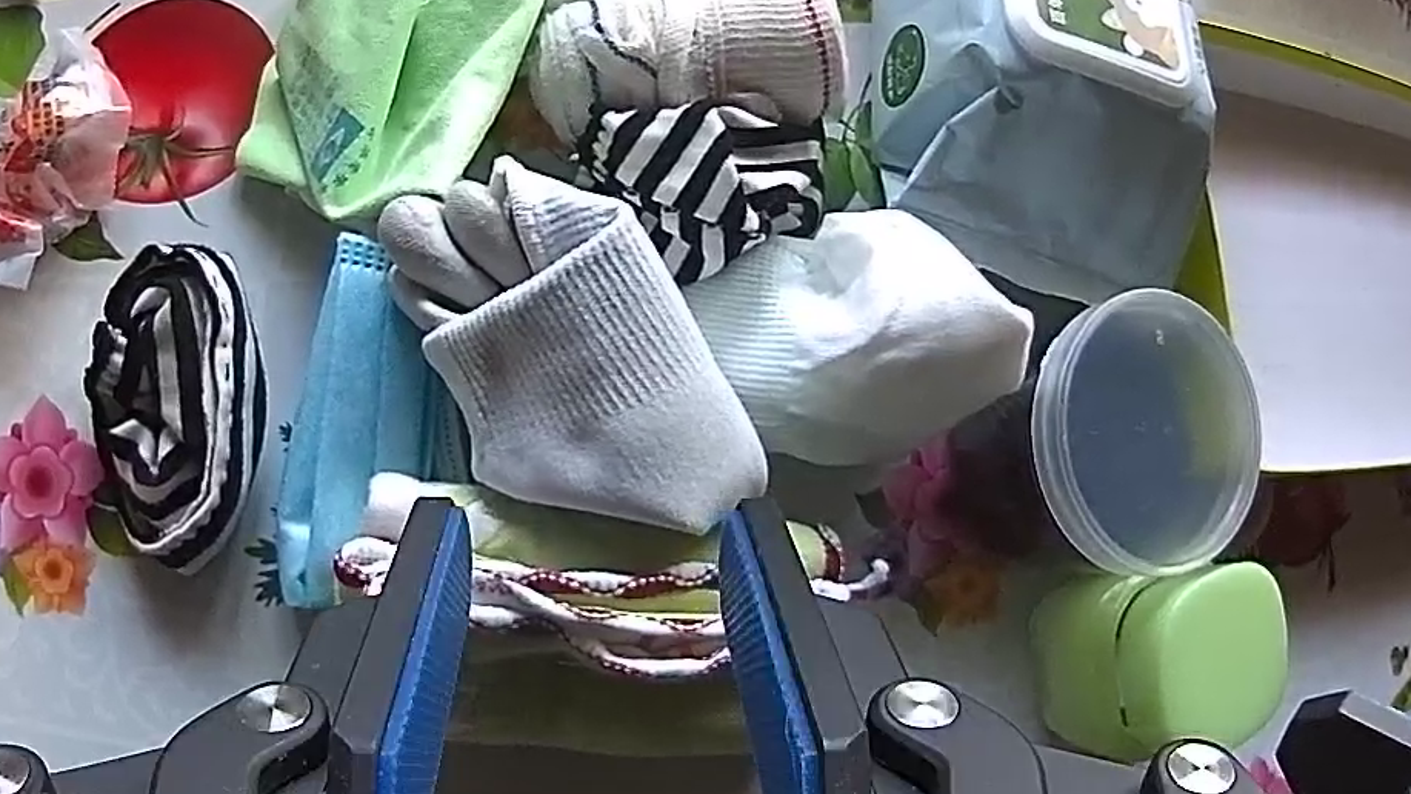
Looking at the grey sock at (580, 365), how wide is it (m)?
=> About 0.051 meters
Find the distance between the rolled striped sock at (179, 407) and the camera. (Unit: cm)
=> About 20.5 centimeters
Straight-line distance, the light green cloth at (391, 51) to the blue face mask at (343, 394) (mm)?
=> About 86 millimeters
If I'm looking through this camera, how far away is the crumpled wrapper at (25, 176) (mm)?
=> About 221 millimeters
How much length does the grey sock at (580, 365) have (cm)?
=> About 7.9 centimeters
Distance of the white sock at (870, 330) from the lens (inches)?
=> About 7.9 inches
